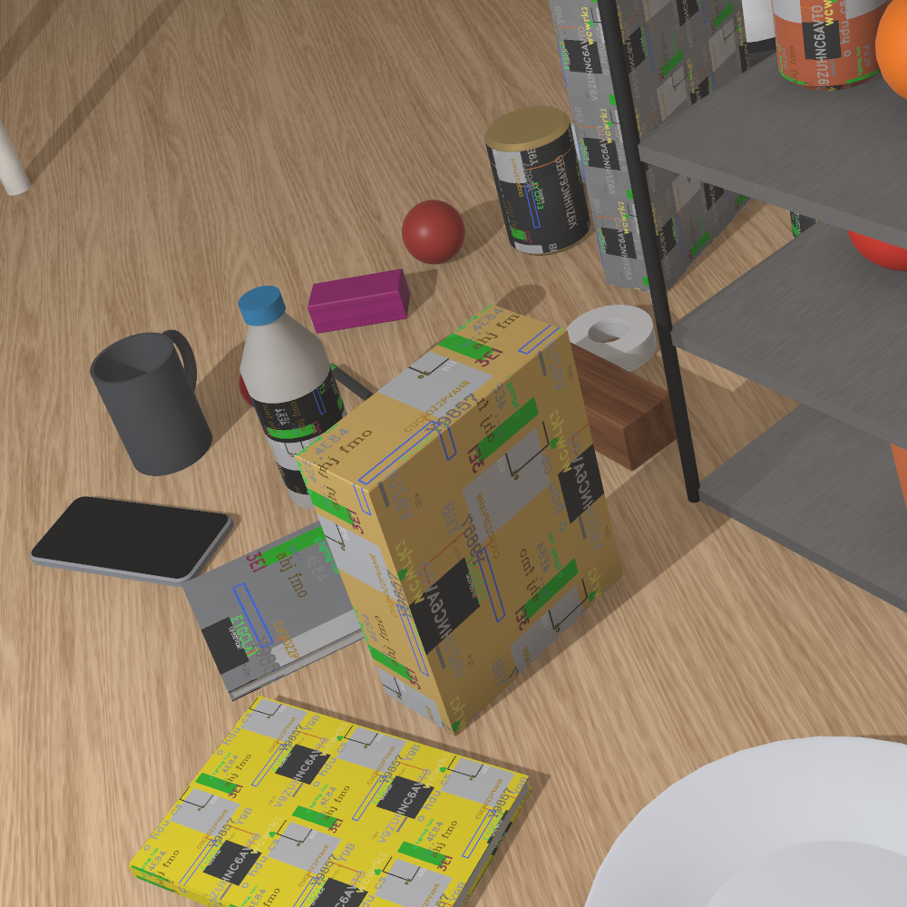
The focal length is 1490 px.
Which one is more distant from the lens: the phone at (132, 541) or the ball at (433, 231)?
That would be the ball.
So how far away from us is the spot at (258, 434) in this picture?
Roughly 1.192m from the viewpoint.
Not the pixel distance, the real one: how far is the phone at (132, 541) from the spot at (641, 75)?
~0.514m
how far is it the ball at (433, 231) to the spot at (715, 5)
Around 0.301m, point to point.
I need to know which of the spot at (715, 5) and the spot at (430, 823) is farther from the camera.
The spot at (715, 5) is further.
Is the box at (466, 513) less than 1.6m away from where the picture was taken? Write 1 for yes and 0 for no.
1
